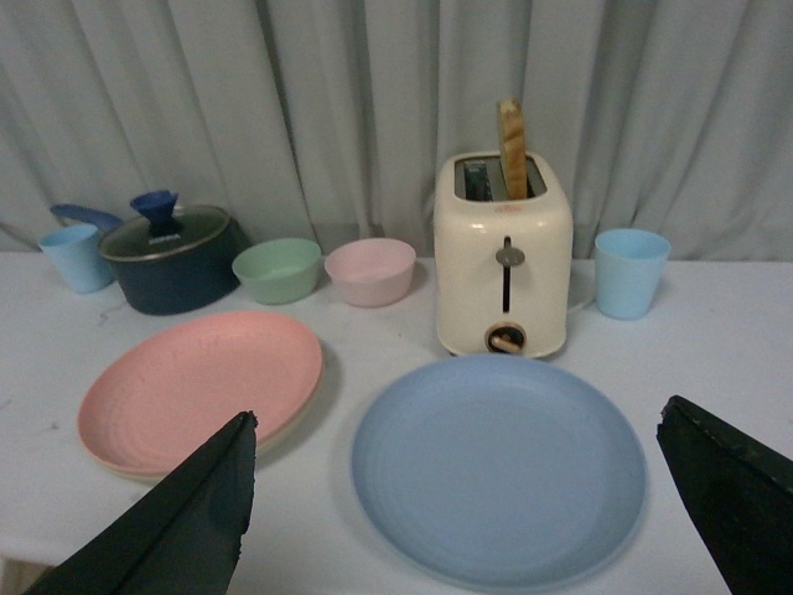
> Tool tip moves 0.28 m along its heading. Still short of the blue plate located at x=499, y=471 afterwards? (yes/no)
no
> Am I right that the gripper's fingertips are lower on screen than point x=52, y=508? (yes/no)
no
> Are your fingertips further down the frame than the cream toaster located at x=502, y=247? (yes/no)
yes
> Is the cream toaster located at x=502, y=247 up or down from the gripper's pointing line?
down
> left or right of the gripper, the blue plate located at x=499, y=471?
right
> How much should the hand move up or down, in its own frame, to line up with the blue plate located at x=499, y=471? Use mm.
down 245
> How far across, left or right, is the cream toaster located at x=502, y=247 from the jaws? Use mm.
right 84
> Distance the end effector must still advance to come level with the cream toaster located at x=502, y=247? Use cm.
32.9
